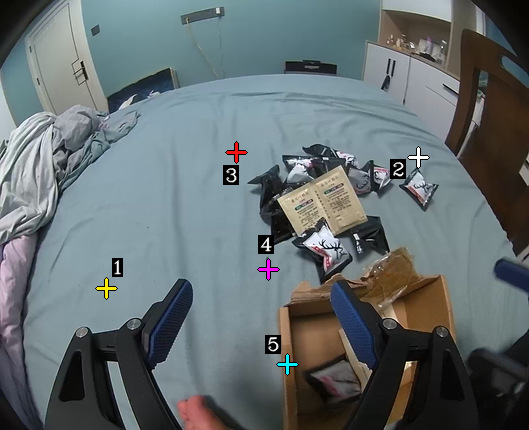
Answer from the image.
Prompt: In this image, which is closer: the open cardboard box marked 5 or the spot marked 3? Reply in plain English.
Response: The open cardboard box marked 5 is nearer the lens.

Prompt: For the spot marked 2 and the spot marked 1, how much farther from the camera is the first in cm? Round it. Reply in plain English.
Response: About 14 centimetres further away.

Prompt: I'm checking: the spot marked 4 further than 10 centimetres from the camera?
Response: yes

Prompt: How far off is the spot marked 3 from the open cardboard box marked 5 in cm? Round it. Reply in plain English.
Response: About 35 centimetres.

